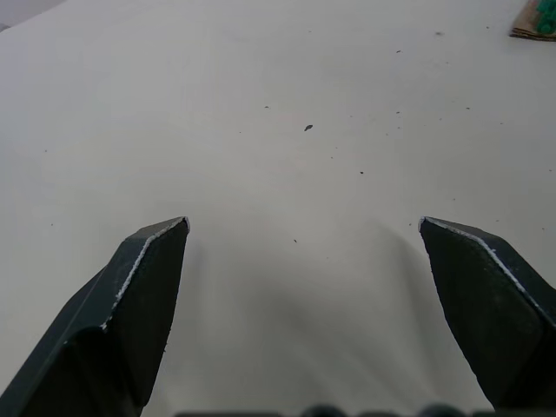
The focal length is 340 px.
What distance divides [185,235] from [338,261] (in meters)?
0.054

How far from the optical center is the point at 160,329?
0.250ft

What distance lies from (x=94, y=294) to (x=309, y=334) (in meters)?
0.068

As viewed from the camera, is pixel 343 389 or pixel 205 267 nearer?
pixel 343 389

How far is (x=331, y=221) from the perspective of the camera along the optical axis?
131 mm

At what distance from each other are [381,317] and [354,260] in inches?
0.84

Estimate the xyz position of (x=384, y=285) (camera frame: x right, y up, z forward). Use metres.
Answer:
(0.035, -0.026, 0.113)

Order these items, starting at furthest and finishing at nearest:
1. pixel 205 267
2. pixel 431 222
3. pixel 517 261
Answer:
pixel 205 267, pixel 431 222, pixel 517 261

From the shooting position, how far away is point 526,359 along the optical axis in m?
0.060

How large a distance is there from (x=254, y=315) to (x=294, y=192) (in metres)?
0.053

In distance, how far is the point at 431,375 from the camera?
0.312 ft

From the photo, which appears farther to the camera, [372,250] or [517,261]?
[372,250]

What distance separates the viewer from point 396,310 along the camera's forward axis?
10.8 centimetres

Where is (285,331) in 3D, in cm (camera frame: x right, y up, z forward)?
(0.3, -4.0, 10.9)

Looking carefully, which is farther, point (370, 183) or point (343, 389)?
point (370, 183)

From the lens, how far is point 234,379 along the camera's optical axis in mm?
101

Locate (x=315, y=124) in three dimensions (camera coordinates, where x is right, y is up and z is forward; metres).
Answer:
(0.019, 0.039, 0.164)

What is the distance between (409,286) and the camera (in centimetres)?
11.1

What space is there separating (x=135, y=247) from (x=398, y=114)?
132 mm

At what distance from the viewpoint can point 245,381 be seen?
3.97 inches

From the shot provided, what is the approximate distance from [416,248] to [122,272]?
94mm

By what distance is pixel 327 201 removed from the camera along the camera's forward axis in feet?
0.449

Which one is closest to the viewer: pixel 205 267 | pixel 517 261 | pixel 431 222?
pixel 517 261
